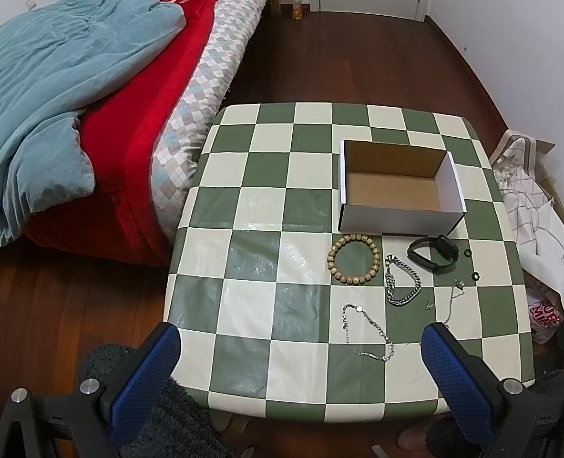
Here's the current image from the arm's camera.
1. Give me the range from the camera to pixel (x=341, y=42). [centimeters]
158.5 cm
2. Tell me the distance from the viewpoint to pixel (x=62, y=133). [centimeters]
44.8 cm
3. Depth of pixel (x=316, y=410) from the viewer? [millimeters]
315 mm
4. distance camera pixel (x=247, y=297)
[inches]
15.6 in
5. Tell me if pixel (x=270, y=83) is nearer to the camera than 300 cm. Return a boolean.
true
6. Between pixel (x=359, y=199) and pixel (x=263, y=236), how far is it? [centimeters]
16.3 cm
